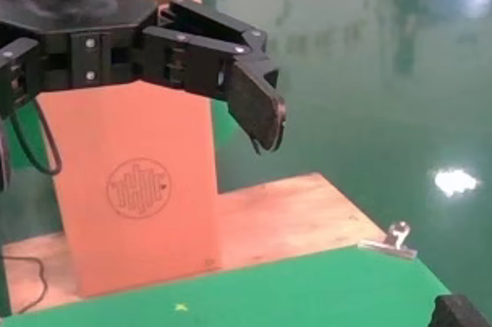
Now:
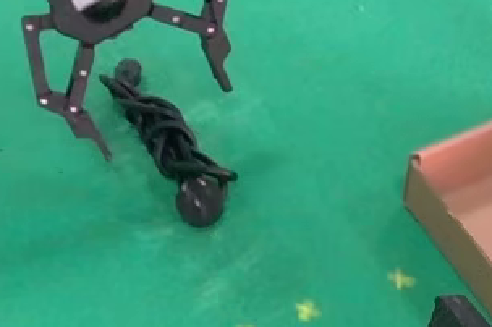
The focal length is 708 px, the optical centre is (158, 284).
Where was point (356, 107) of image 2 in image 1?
out of view
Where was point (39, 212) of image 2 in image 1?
out of view
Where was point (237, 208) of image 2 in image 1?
out of view
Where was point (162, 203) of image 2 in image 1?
out of view
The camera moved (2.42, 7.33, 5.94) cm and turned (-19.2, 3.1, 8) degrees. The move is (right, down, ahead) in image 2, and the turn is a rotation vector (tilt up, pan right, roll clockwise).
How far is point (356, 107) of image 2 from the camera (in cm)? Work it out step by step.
Match in image 1: out of view, so can't triangulate
Depth by eye ≈ 55.6 cm
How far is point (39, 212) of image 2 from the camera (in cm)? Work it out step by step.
Match in image 1: out of view, so can't triangulate
Depth by eye ≈ 54.8 cm
